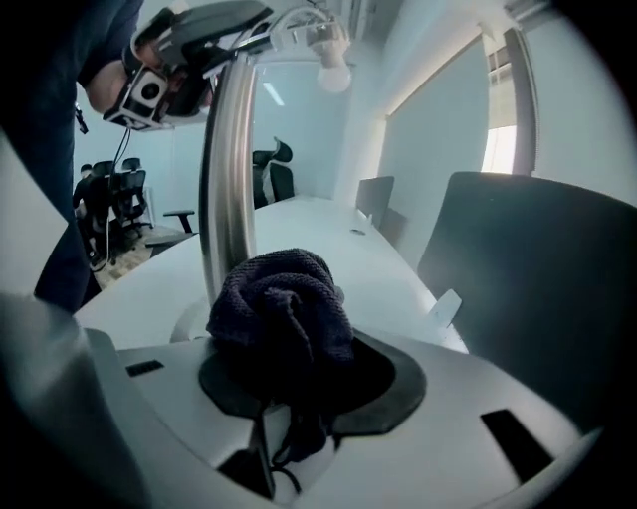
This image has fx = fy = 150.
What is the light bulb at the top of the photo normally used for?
It is normally used to provide light.
Tell me how far into the scene the spot at pixel (414, 246) sits, measured from the camera. Report lengths in cm.
60.1 cm
how much further is the spot at pixel (342, 144) than the spot at pixel (246, 343) from the cam
Report lengths in cm.
132.7 cm
Could you figure out which of the spot at pixel (272, 233) and the cloth at (283, 297) is farther away?
the spot at pixel (272, 233)
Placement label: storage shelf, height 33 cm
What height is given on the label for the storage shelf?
33 cm
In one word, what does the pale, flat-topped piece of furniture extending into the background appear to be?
Table
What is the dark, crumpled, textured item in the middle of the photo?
It is a bunched-up cloth.
Can you tell how far the spot at pixel (190, 254) is from the camera, in cm?
27.3 cm
